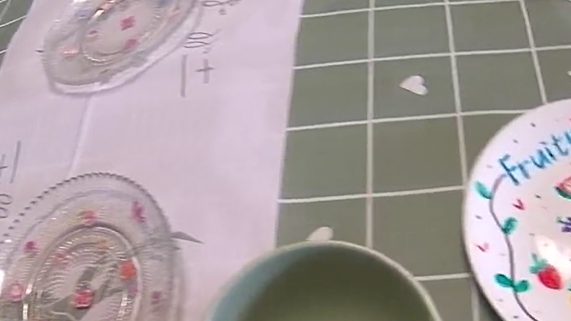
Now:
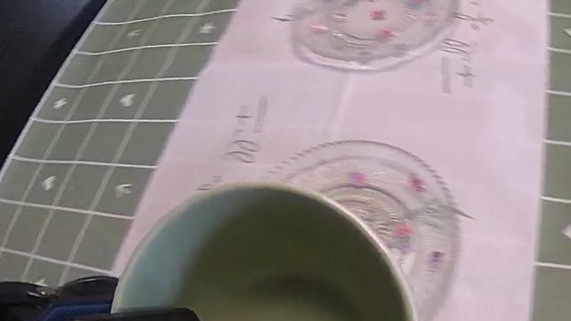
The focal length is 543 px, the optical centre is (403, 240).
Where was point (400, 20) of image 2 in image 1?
[147, 23]
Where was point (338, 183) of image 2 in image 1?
[72, 225]
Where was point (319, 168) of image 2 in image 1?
[55, 213]
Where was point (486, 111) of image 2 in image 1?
[222, 108]
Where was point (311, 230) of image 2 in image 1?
moved
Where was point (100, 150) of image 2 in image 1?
out of view
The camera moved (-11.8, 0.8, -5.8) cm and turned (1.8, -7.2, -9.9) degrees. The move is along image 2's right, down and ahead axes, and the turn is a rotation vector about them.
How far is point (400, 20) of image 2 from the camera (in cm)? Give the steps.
Match in image 1: (147, 23)
Lens distortion: too large to triangulate
Depth by eye: about 44.6 cm
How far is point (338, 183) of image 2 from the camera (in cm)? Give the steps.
Match in image 1: (72, 225)
Lens distortion: too large to triangulate
Depth by eye: about 37.4 cm
